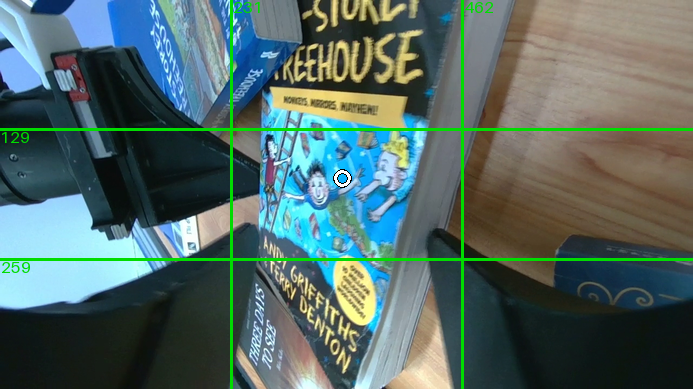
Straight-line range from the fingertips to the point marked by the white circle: 26 mm.
